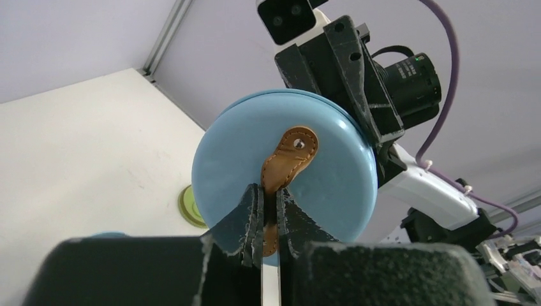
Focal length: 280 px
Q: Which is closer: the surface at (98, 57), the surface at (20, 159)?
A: Going with the surface at (20, 159).
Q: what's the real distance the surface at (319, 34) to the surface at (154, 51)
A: I get 75.3 cm.
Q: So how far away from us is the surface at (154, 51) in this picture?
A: Looks like 82.2 cm.
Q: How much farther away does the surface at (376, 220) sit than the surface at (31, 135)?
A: Approximately 39.5 cm.
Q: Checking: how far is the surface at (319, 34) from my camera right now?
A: Around 21.7 cm.
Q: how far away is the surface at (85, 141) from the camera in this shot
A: Close to 58.3 cm.
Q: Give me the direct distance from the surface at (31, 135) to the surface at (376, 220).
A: The distance is about 93.2 cm.
